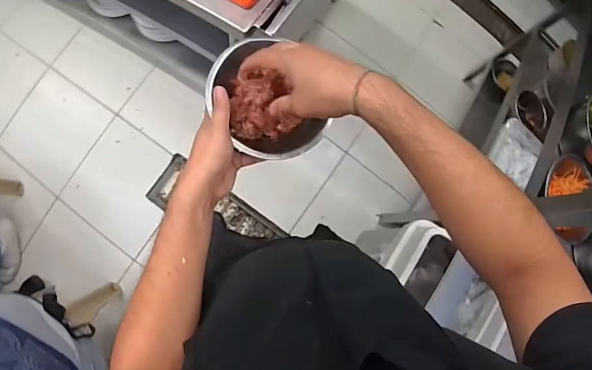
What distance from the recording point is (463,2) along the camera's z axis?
174.1 cm

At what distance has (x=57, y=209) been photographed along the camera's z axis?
4.402 ft

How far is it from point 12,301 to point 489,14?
7.429ft

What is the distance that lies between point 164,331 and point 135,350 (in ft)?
0.128

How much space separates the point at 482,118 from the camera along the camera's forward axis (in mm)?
1323

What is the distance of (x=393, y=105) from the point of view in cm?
36.9

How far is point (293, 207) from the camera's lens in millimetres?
1485

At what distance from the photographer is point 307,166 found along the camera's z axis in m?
1.482

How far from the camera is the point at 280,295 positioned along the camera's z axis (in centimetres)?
33.4

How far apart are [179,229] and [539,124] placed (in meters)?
1.078

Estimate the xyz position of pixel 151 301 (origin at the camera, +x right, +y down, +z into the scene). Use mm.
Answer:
(-158, 129, 414)

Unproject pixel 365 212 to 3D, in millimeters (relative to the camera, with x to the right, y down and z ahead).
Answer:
(268, 100, 1536)

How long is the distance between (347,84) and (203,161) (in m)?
0.194

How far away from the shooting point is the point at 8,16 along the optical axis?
4.521 feet

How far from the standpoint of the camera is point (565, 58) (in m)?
1.055

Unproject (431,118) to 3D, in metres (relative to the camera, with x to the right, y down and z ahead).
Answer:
(0.130, -0.063, 0.368)
